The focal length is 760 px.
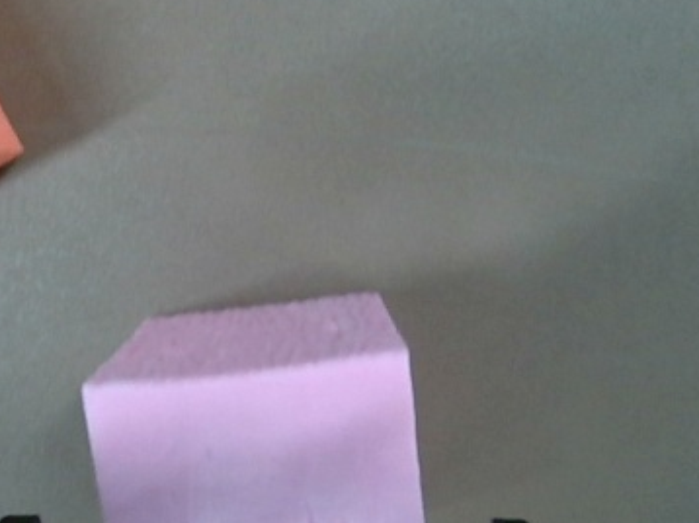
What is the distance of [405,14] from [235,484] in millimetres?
118

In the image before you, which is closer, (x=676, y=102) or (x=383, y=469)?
(x=383, y=469)

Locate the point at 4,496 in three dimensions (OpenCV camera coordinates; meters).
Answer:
(-0.093, 0.063, 0.197)

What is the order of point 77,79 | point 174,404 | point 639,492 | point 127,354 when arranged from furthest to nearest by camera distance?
1. point 639,492
2. point 77,79
3. point 127,354
4. point 174,404

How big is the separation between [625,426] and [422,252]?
7.2 cm

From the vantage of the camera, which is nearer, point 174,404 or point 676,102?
point 174,404

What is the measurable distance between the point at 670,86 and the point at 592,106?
2.0cm

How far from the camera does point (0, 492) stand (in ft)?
0.65

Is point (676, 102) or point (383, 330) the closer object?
point (383, 330)

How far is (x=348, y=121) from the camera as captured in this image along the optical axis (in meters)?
0.19

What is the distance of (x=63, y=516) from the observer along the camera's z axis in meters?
0.20

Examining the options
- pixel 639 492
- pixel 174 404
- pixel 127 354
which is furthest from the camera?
pixel 639 492

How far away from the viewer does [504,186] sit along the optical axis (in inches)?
7.63

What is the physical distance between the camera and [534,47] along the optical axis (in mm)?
190

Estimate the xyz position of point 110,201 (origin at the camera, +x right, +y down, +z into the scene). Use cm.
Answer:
(-6.1, -1.5, 18.9)

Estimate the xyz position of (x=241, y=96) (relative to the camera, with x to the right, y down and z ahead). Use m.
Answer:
(-0.027, -0.041, 0.187)

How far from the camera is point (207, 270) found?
0.19 metres

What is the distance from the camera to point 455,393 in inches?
7.86

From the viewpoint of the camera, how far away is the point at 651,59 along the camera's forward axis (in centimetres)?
19.2

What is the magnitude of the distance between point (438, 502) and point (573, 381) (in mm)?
48

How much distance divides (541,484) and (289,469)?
9.4cm

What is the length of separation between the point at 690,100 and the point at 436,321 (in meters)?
0.08

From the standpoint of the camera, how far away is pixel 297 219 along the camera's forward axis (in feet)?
0.63
